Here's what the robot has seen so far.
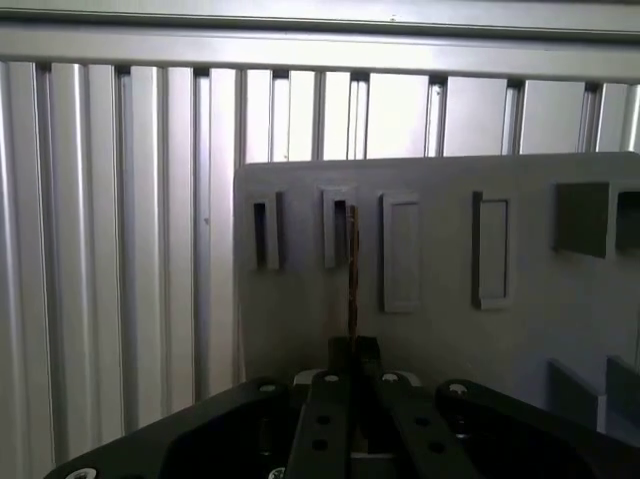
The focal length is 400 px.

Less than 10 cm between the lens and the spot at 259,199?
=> no
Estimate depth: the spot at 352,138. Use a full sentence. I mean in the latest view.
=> The picture puts the spot at 352,138 at a depth of 20.0 cm.
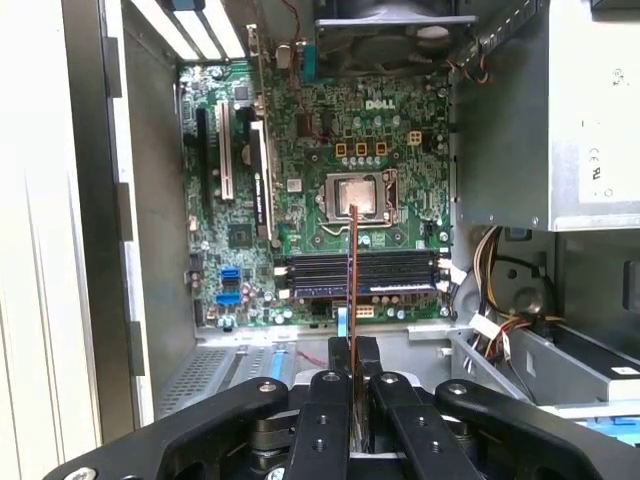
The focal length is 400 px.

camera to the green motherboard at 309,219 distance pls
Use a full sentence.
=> The z-distance from the camera to the green motherboard at 309,219 is 37.0 cm.
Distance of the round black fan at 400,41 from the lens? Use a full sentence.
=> The camera is separated from the round black fan at 400,41 by 24.9 cm.
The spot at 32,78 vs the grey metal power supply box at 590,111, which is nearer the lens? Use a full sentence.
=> From the camera's viewpoint, the closer of the spot at 32,78 and the grey metal power supply box at 590,111 is the grey metal power supply box at 590,111.
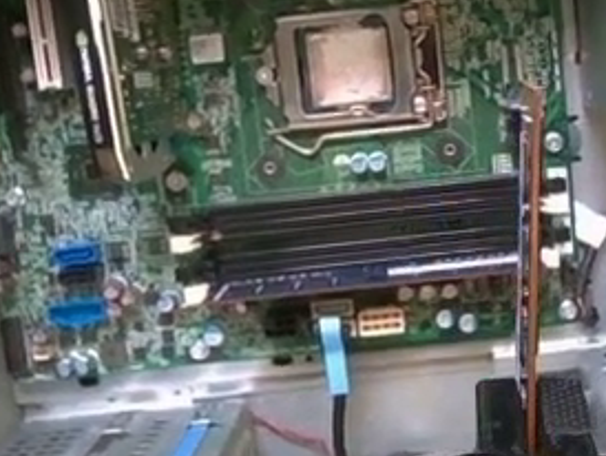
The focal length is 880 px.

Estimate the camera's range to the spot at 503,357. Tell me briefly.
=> The scene depth at the spot at 503,357 is 37.8 cm.
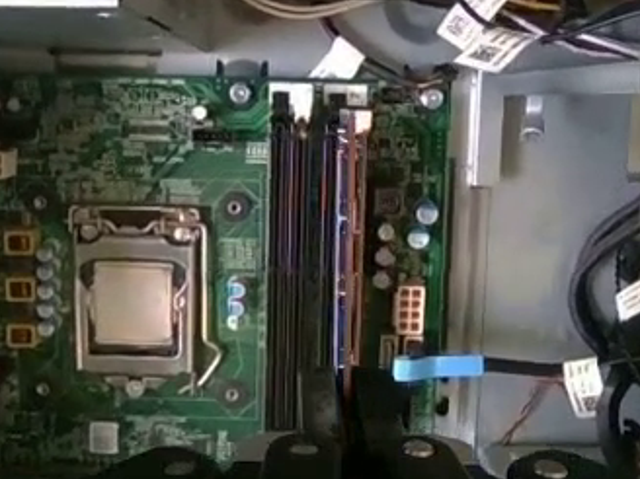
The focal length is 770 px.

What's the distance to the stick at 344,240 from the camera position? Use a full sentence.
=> The distance from the camera to the stick at 344,240 is 28.5 cm.
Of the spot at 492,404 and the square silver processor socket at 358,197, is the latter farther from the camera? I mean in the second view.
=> yes
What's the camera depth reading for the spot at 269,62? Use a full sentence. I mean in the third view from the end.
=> The spot at 269,62 lies at roughly 32.6 cm from the camera.
